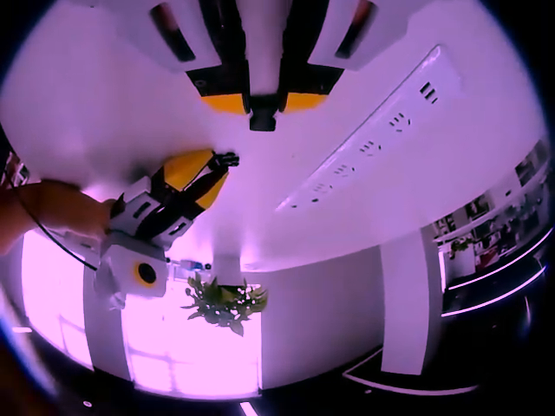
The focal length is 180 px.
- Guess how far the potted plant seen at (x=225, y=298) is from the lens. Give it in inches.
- 24.2 inches
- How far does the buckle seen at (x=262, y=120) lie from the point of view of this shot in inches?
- 4.7 inches
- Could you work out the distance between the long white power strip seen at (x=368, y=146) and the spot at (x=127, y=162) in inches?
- 10.3 inches
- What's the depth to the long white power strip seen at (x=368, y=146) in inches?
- 6.1 inches
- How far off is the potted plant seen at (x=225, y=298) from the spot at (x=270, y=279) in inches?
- 66.9 inches
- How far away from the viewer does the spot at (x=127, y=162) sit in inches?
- 6.5 inches
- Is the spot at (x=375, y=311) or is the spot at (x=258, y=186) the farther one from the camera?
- The spot at (x=375, y=311)
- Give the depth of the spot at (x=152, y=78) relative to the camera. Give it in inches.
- 3.4 inches
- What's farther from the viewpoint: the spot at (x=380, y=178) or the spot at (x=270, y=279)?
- The spot at (x=270, y=279)
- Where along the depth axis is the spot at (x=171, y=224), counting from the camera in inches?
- 7.2 inches
